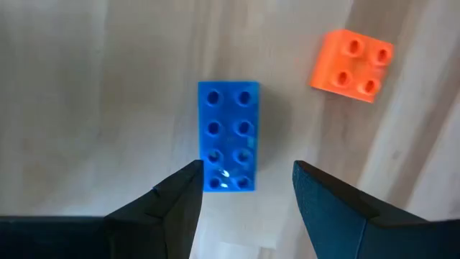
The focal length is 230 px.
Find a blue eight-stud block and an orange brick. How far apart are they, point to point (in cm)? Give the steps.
Blue eight-stud block: at (227, 98), depth ≈ 12.2 cm
Orange brick: at (355, 56), depth ≈ 11.8 cm
Offset in the image plane ≈ 6.9 cm
Depth offset = 12.2 - 11.8 = 0.4 cm
Straight-line distance = √(offset in the image plane² + depth offset²) = √(6.9² + 0.4²) = 6.9 cm
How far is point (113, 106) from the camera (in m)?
0.14
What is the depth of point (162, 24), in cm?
12.9
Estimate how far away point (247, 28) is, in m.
0.13
